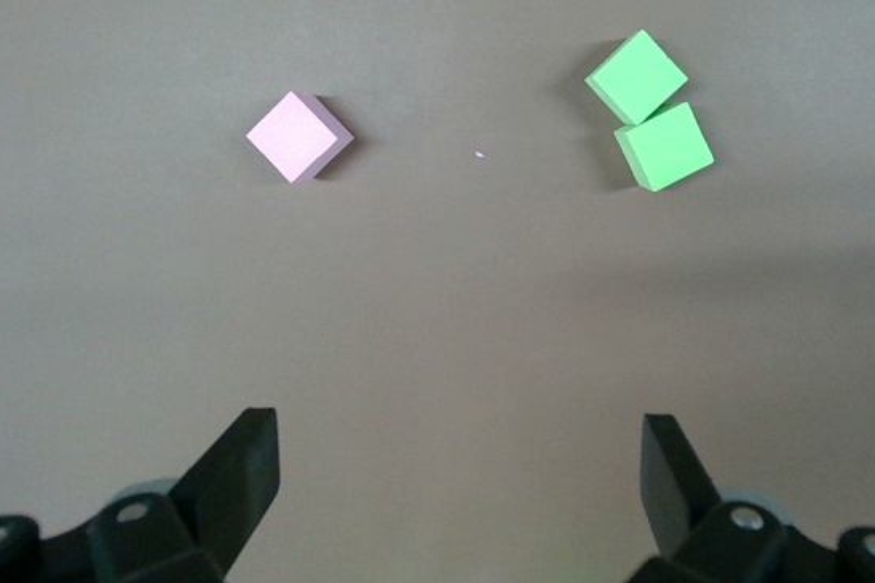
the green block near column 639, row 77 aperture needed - 67 mm
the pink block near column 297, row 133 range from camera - 545 mm
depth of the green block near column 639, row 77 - 547 mm
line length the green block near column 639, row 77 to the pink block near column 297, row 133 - 306 mm
